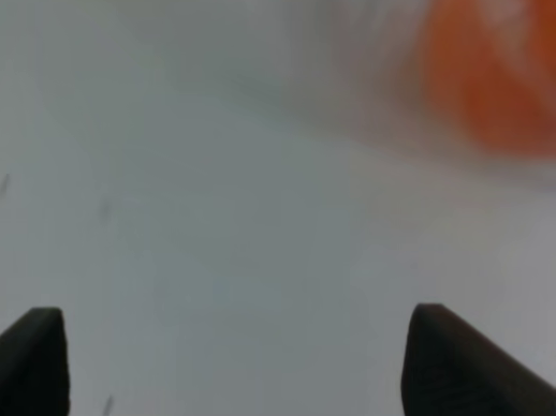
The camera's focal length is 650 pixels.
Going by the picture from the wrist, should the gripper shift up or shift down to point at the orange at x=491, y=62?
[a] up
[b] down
[a]
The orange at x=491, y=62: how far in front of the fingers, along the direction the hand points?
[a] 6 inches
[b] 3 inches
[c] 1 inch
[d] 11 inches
[b]
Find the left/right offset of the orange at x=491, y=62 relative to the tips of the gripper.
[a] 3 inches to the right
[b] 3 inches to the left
[a]
